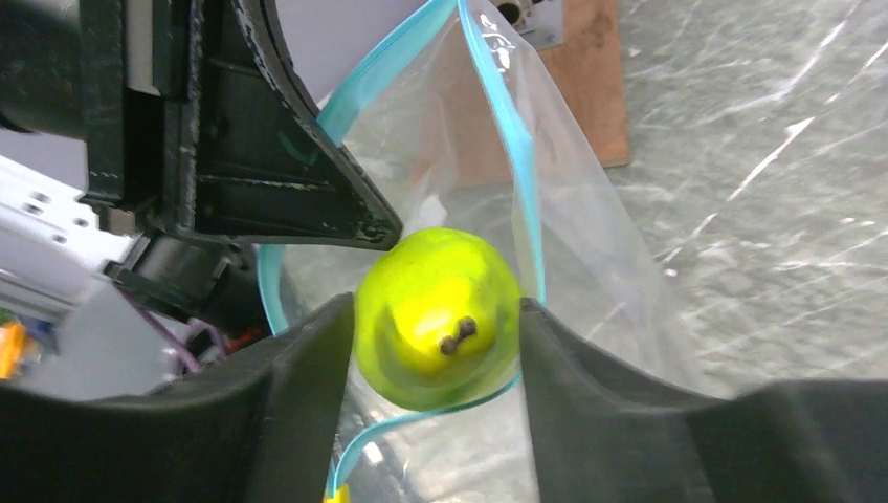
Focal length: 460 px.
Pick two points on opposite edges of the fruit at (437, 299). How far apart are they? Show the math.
Actual span ≈ 6.6 cm
Opposite edges: (433, 408), (440, 227)
Span in pixels = sqrt((440 - 433)^2 + (408 - 227)^2) = 181 px
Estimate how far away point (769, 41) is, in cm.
41.5
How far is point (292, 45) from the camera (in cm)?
63.8
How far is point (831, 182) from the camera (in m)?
0.333
